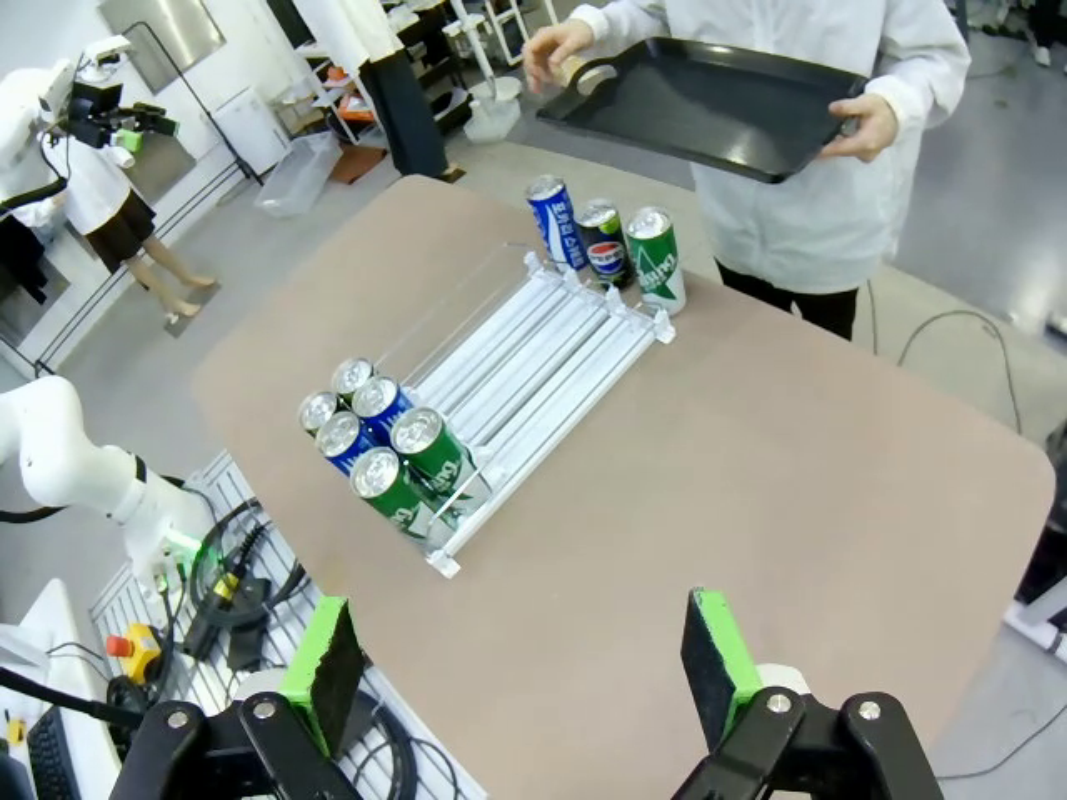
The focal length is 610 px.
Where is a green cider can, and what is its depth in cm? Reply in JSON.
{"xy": [651, 229], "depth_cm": 62.0}
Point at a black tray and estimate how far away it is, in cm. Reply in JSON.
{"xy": [731, 109], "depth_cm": 56.2}
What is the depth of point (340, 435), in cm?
57.5
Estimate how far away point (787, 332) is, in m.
0.645
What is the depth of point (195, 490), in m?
1.024
